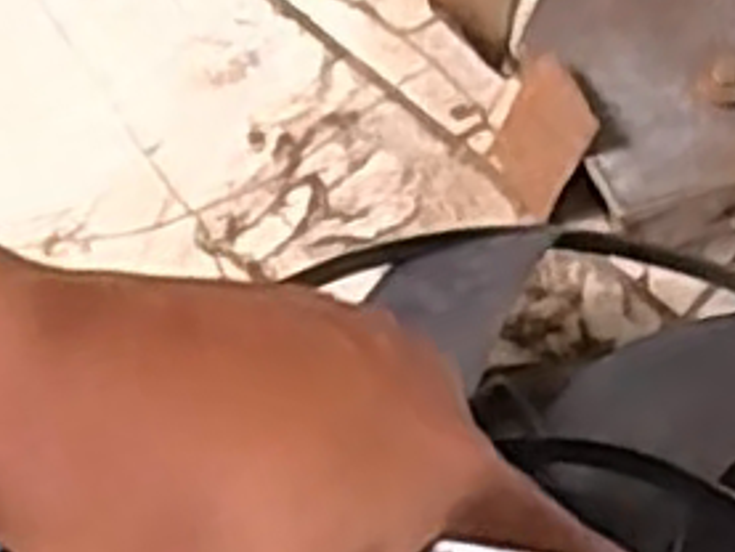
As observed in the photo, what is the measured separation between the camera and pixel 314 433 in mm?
283

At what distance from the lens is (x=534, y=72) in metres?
0.751

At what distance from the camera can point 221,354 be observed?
291mm

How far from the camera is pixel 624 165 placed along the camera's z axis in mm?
735

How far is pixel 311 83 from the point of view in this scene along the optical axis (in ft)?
2.735

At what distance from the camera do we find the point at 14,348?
0.904 feet

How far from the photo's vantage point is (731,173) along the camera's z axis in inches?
28.34

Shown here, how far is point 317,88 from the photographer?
0.833m

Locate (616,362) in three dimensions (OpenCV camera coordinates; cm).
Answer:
(11.6, 4.0, 70.7)

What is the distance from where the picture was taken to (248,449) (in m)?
0.278
